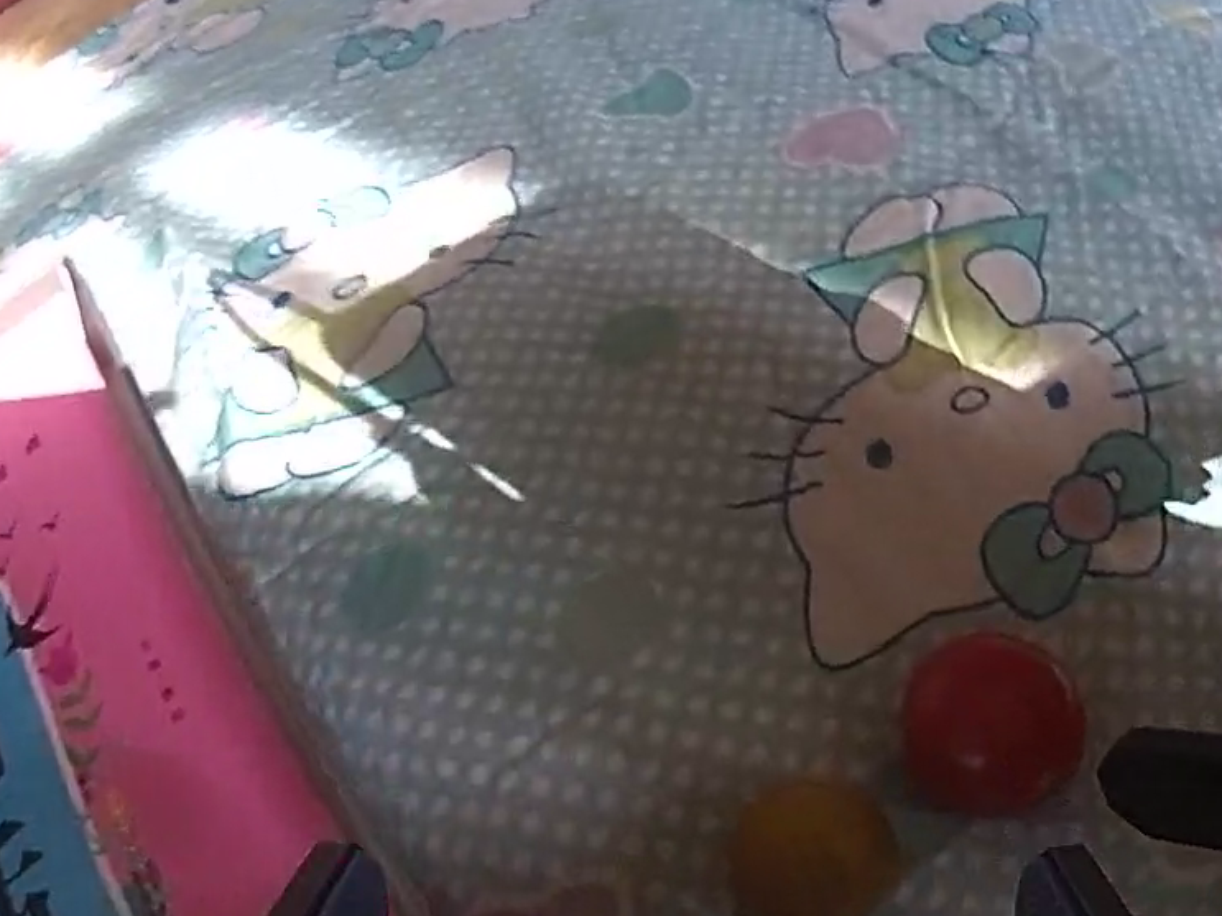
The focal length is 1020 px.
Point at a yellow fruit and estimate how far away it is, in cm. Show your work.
Position in the image: (816, 854)
Edge pixels: (727, 865), (900, 848)
Apparent size = sqrt((900 - 727)^2 + (865 - 848)^2) = 174 px
Physical size ≈ 2.8 cm
Depth = focal length * physical size / apparent size = 1020 * 2.8 / 174 = 16.4 cm
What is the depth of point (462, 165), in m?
0.27
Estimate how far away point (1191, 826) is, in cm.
11.9
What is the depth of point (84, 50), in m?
0.37
